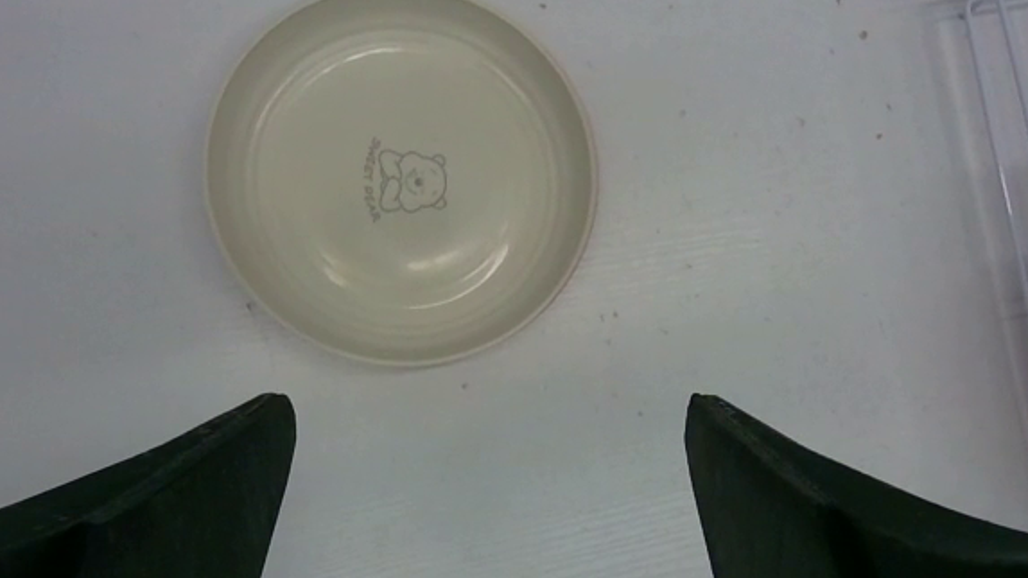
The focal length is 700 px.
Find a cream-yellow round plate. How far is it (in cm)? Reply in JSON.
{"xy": [404, 169], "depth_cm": 38.2}
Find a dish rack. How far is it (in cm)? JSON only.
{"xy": [1025, 22], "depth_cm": 43.2}
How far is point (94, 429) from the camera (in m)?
0.361
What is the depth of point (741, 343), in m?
0.404
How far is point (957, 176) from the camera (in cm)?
42.4
